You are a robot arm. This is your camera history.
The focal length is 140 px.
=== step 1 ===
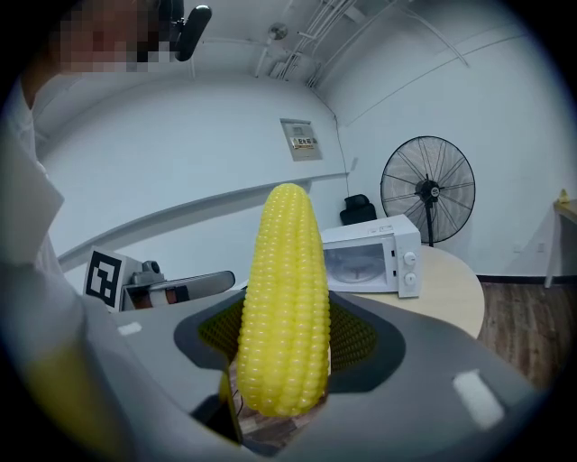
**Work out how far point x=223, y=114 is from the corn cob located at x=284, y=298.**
163.8 cm

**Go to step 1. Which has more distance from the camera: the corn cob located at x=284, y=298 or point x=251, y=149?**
point x=251, y=149

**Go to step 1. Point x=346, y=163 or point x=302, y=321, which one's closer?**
point x=302, y=321

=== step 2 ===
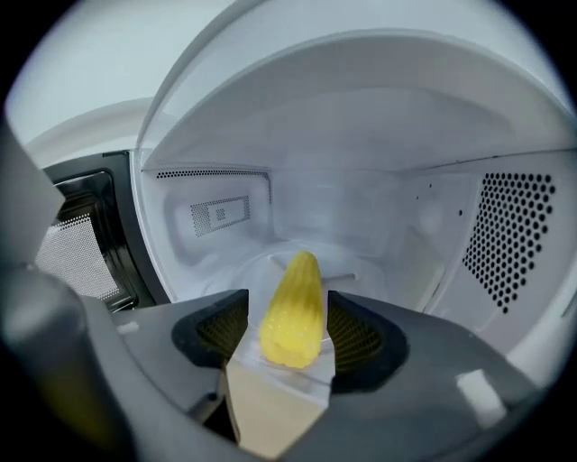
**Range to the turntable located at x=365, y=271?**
21.5 cm

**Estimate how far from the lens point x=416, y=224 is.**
15.8 cm

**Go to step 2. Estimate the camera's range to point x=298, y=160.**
24.5 cm

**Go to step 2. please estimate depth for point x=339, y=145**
17.1 cm

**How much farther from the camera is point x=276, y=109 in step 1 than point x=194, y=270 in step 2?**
108.9 cm

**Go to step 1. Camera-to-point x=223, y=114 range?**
103.9 cm

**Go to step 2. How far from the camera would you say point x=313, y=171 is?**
26.9 cm

